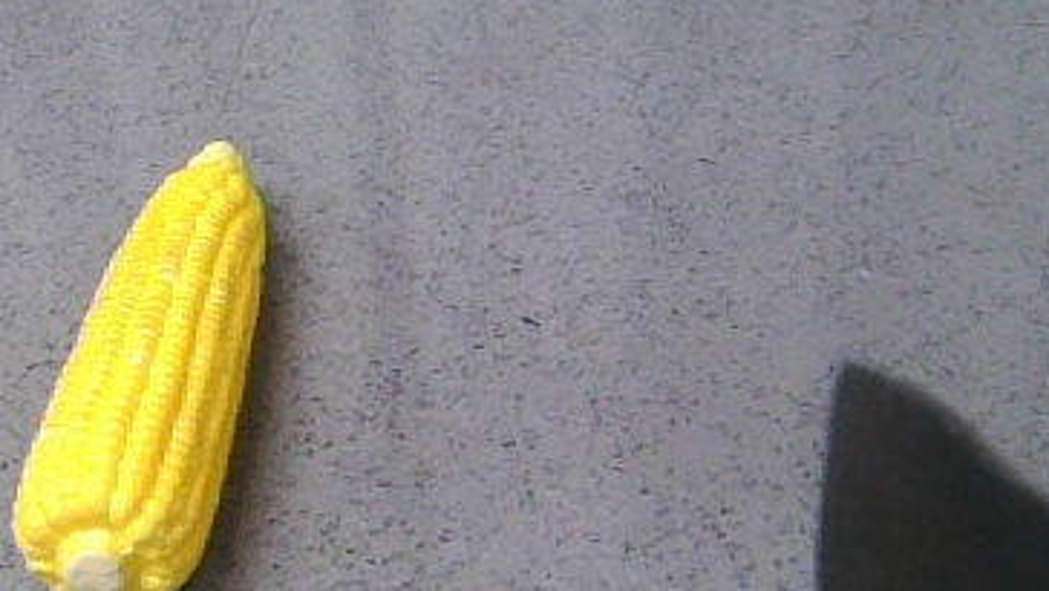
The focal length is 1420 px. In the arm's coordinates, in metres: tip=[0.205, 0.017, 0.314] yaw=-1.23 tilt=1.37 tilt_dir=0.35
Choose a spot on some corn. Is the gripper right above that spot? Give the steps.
Corn: at (151, 379)
Spot straight below the gripper: below the picture
Offset right in the picture ≈ -0.074 m
Offset up in the picture ≈ 0.195 m
Picture right, in the arm's axes = (cos(yaw), sin(yaw)) = (cos(-1.23), sin(-1.23)) = (0.334, -0.942)
Picture up, in the arm's axes = (-sin(yaw), cos(yaw)) = (0.942, 0.334)
Move = offset right · picture right + offset up · picture up = -0.074 · (0.334, -0.942) + 0.195 · (0.942, 0.334) = (0.159, 0.135) m
New position = tip + move = (0.205, 0.017) + (0.159, 0.135) = (0.364, 0.152) m
Distance to move = √(0.159² + 0.135²) = 0.209 m
Lined up (within 0.02 m)? 0.209 ≥ 0.02, so no
